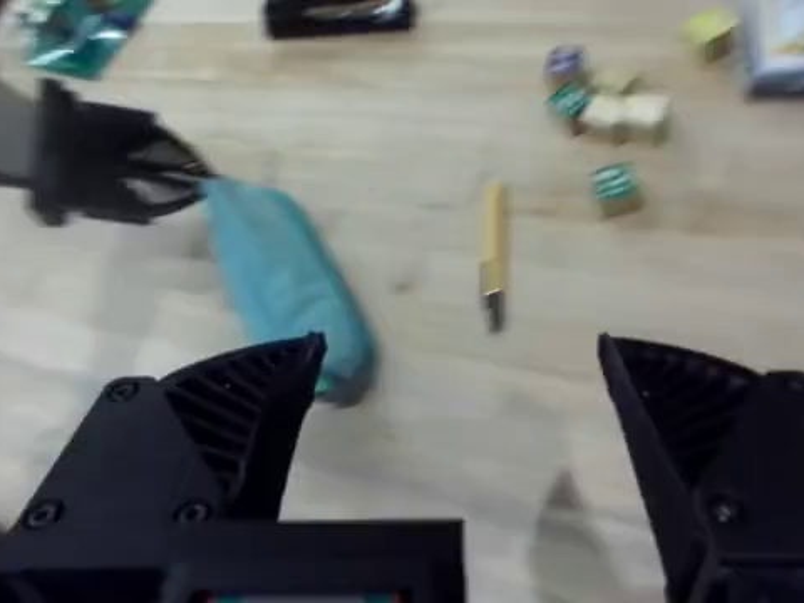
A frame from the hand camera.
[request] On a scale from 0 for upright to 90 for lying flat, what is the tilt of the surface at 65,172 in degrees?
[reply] 3 deg
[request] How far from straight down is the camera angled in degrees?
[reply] 32 deg
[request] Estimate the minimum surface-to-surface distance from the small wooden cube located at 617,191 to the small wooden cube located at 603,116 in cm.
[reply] 4 centimeters
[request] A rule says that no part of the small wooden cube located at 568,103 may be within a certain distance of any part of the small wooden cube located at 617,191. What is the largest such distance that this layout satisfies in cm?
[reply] 6 centimeters
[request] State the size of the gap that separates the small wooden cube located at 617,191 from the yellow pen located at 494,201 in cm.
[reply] 8 centimeters
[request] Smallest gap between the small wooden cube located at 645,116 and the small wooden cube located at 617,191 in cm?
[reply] 4 centimeters
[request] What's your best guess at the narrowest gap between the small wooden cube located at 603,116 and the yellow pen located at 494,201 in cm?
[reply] 8 centimeters
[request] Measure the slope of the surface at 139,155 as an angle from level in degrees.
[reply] 74 deg
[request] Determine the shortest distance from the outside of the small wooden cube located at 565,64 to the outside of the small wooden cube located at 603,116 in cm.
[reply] 3 centimeters
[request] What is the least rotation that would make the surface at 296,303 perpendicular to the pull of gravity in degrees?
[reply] 56 deg
